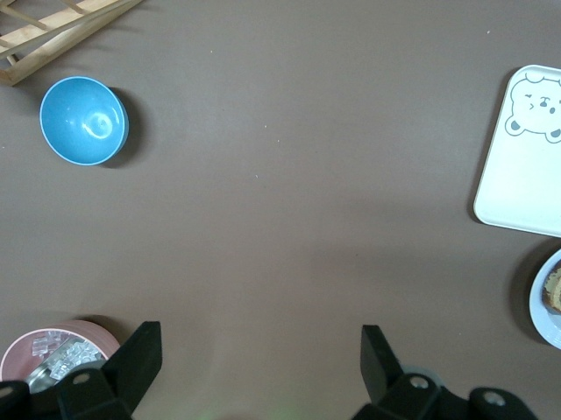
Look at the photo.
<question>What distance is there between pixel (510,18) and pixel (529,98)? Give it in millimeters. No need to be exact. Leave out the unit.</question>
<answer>130</answer>
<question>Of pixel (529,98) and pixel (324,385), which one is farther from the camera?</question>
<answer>pixel (324,385)</answer>
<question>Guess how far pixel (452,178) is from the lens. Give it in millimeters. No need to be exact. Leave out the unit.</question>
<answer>585</answer>
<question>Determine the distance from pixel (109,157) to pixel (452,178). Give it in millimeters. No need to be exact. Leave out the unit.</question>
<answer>569</answer>
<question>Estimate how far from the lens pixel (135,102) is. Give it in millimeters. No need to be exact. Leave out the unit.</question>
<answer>572</answer>
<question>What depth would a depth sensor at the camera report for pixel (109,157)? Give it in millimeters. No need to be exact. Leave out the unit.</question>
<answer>529</answer>
